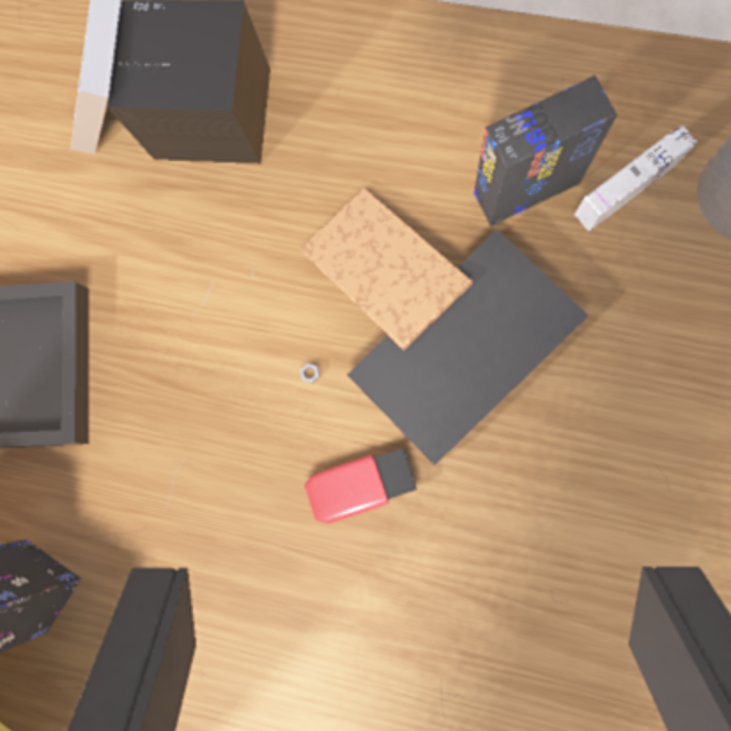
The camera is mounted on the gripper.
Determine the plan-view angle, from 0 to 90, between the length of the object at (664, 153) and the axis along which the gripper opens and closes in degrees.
36
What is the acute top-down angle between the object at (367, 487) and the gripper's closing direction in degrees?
18
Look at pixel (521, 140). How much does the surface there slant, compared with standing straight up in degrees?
90
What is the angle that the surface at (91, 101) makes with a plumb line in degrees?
0
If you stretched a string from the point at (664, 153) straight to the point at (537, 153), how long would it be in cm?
10
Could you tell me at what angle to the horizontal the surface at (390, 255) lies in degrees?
13
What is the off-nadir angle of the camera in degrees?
9
